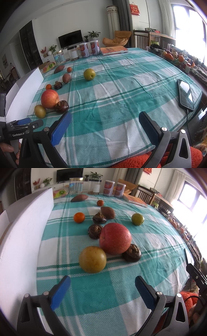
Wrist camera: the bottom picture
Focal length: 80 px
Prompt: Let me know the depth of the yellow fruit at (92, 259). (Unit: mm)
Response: 117

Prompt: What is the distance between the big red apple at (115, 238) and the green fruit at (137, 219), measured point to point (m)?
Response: 0.189

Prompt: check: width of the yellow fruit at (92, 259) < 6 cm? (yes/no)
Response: Yes.

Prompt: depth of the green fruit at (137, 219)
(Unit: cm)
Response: 24.9

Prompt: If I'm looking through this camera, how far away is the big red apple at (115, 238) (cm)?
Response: 12.7

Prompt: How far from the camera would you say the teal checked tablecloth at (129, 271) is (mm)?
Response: 159

